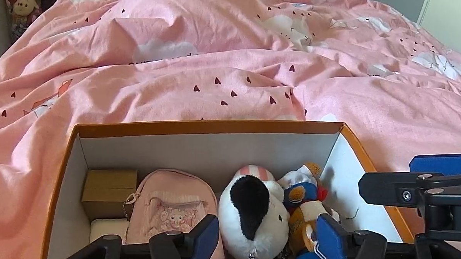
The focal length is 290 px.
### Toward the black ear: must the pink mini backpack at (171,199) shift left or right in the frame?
Right

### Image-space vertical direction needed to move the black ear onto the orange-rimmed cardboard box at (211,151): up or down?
Up

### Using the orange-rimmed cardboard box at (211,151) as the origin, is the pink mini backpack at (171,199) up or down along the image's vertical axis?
Down

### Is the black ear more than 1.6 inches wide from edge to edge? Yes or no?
No

